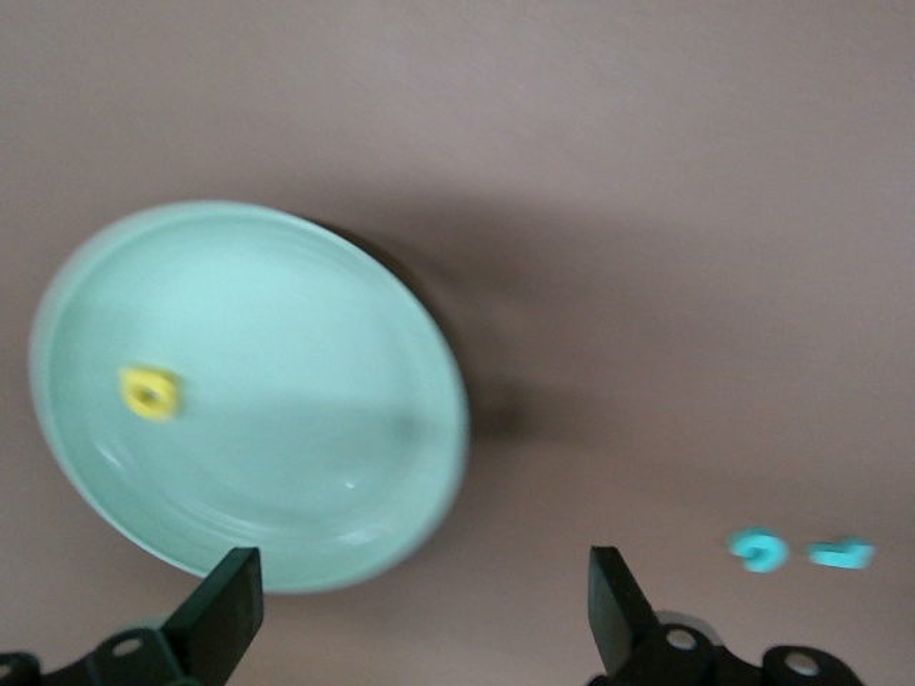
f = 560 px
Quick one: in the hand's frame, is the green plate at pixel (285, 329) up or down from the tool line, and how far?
The up/down move of the end effector in its own frame that lines it up with the green plate at pixel (285, 329) is 6.3 centimetres up.
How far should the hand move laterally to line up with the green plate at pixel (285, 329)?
7.5 centimetres to the left to line up with the green plate at pixel (285, 329).
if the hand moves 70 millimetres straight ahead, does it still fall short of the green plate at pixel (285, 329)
Yep
